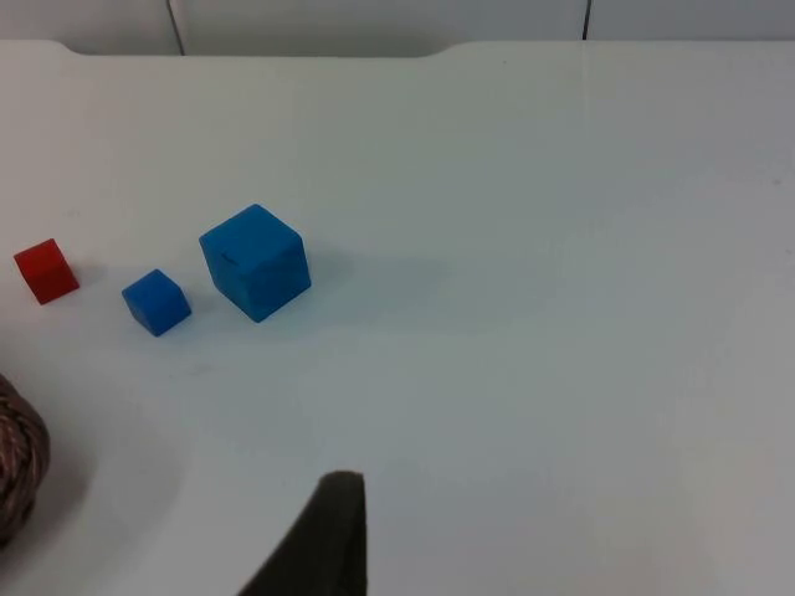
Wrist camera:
Input: Could you estimate how far the small blue block located at [155, 301] is from the camera? I need it in m.
Output: 0.495
Input: How much jaw opening does the small blue block located at [155, 301] require? I need it in m.
Output: 0.035
Input: I'm wondering how far the small blue block located at [155, 301] is from the red block located at [45, 270]. I need it in m.
Output: 0.089
Input: Report the depth value at the red block located at [45, 270]. I need it in m.
Output: 0.521
